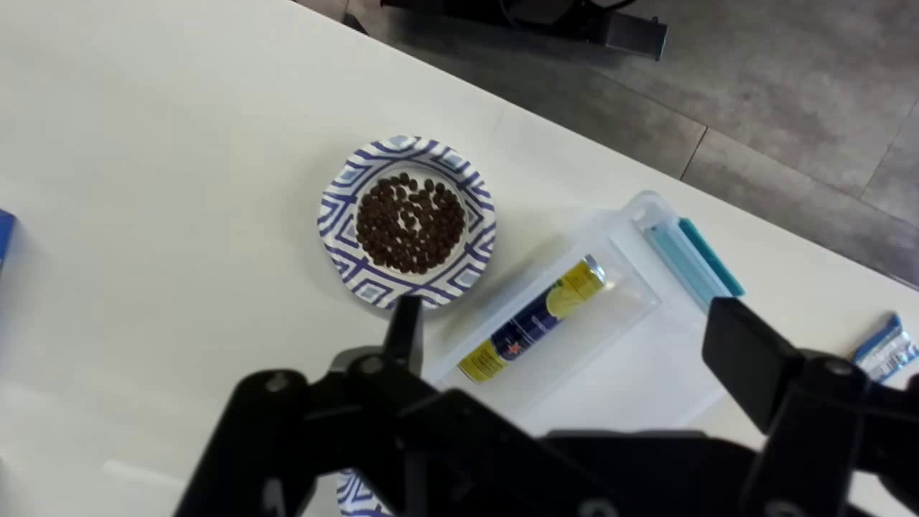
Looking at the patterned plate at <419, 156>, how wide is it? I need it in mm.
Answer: 144 millimeters
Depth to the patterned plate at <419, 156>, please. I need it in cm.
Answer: 44.7 centimeters
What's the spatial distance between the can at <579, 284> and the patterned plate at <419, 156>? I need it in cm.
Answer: 17.1 centimeters
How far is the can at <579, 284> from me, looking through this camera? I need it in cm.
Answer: 43.5 centimeters
